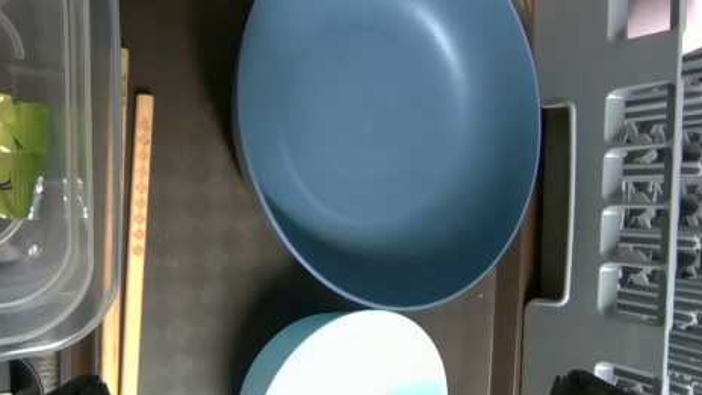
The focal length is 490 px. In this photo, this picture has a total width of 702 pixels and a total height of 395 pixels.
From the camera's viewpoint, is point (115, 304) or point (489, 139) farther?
point (489, 139)

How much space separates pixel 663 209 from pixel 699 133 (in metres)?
0.294

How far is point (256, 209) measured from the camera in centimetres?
25.6

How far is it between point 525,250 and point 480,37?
168 mm

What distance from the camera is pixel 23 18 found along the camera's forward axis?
19.3 centimetres

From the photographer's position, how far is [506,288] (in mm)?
372

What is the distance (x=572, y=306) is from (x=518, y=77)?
17.2 cm

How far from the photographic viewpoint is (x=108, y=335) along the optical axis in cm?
20.8

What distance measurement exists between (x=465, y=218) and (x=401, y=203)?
0.134 feet

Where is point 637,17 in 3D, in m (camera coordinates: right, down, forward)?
(0.193, -0.121, 0.345)

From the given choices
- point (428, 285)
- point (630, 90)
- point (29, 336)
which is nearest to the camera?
point (29, 336)

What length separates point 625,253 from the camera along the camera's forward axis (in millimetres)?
342

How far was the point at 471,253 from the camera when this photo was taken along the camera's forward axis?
0.971 ft

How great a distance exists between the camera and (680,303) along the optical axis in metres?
0.477

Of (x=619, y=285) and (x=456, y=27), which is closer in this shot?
(x=456, y=27)

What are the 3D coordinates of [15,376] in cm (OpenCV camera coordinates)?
(-14.0, 7.4, 19.3)

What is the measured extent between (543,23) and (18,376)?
1.319 ft

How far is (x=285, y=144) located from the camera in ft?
0.877

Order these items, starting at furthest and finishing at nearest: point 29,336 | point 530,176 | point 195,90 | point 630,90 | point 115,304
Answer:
point 630,90 > point 530,176 > point 195,90 > point 115,304 > point 29,336

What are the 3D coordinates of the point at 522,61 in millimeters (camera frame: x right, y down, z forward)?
(104, -82, 308)

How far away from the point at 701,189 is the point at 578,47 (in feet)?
0.952

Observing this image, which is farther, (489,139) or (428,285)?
(489,139)

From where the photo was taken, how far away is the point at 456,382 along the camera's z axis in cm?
34.3
